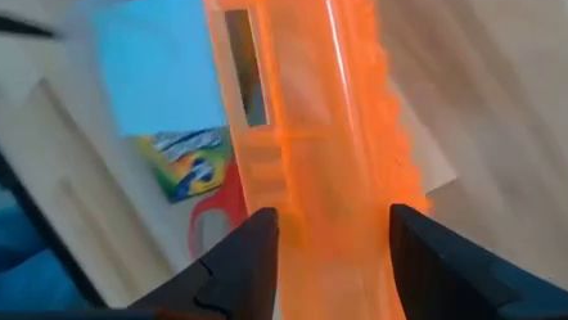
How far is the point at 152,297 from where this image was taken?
6.4cm

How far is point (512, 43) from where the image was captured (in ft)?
0.653

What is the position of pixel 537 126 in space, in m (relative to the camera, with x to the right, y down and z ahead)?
(0.129, -0.017, 0.206)

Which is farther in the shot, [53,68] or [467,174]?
[53,68]

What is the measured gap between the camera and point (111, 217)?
1.084 feet

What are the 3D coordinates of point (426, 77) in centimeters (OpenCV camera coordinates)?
(7.6, -4.4, 21.8)

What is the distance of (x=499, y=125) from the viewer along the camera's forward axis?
212 millimetres

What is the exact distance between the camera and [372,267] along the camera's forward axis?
10.9 cm

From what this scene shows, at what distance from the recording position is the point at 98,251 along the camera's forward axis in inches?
13.62

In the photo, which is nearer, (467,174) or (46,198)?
(467,174)

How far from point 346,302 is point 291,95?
5.7 cm

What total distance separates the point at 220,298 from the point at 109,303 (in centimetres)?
34.3

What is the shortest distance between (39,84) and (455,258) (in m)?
0.332

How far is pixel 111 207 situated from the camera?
0.327 meters

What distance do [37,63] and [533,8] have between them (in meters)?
0.323

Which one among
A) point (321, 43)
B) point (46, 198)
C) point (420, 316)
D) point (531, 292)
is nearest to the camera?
point (531, 292)

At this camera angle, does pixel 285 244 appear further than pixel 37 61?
No

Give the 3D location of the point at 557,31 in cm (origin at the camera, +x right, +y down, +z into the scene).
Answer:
(13.0, -6.1, 19.1)

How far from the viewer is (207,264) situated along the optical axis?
7.3 centimetres

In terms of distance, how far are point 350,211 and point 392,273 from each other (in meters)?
0.020

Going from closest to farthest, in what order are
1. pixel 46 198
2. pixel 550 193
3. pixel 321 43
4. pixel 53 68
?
pixel 321 43 → pixel 550 193 → pixel 53 68 → pixel 46 198

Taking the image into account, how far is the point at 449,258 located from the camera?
0.074 metres

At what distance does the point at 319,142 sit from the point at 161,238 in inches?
9.49
